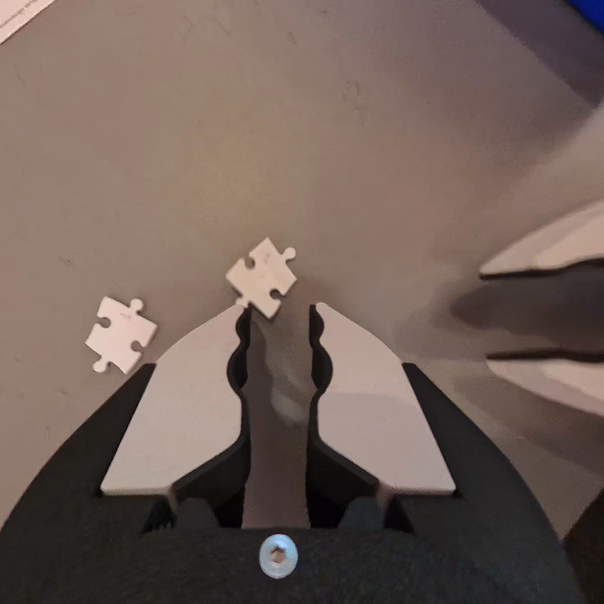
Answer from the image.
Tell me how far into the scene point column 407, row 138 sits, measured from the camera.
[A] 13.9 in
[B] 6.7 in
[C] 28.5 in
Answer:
[B] 6.7 in
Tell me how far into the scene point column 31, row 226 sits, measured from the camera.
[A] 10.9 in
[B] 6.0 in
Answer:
[B] 6.0 in
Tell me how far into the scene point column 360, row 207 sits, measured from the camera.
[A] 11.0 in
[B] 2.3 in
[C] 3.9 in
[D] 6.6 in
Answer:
[D] 6.6 in
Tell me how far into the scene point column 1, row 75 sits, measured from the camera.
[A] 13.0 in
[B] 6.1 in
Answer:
[B] 6.1 in
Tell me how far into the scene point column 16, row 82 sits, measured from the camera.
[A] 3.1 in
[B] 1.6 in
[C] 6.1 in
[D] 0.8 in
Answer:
[C] 6.1 in
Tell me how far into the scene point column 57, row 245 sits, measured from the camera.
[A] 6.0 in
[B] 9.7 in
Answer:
[A] 6.0 in
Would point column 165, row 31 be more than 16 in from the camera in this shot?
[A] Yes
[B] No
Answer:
[B] No
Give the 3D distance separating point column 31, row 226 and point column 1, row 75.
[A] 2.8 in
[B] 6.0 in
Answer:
[A] 2.8 in
